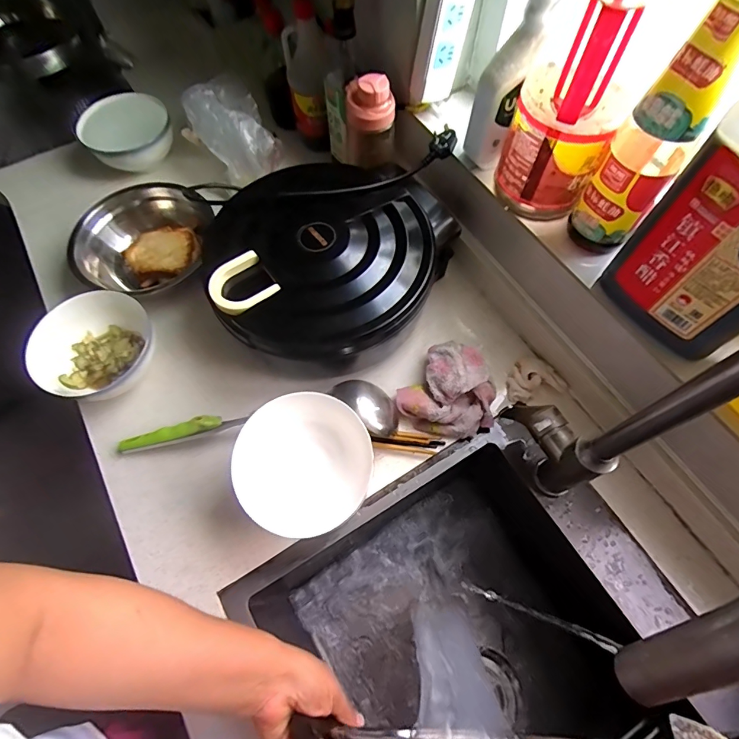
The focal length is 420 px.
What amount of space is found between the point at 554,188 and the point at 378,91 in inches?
9.94

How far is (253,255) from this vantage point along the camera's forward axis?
0.53 m

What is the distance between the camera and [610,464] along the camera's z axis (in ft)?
1.31

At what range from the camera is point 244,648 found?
37.3cm

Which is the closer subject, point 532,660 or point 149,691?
point 149,691

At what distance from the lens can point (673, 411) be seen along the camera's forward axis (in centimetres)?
29.6

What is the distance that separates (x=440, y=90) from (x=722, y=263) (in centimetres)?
41.1

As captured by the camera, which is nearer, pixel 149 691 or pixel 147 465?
pixel 149 691

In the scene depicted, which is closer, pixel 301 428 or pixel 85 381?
pixel 301 428

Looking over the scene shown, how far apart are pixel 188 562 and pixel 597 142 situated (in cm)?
63.4

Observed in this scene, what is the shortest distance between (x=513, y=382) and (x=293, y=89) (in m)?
0.58

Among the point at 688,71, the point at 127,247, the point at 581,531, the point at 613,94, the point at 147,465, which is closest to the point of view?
the point at 688,71

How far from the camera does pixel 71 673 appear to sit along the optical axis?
12.17 inches

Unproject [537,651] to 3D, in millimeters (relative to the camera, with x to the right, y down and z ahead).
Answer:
(240, 403, 604)

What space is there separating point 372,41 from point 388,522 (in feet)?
2.29

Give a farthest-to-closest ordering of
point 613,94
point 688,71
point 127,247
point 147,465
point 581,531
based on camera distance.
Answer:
point 127,247, point 147,465, point 581,531, point 613,94, point 688,71

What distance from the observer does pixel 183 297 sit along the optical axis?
0.64m

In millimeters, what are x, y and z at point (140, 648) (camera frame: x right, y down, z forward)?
(-179, 218, 329)

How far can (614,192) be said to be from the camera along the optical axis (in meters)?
0.42

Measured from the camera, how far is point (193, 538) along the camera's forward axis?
0.51 m

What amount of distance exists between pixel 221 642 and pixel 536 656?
18.54 inches

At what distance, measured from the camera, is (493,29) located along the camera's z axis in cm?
56.2

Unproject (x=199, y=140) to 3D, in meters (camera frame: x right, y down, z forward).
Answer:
(-0.314, -0.425, 0.781)
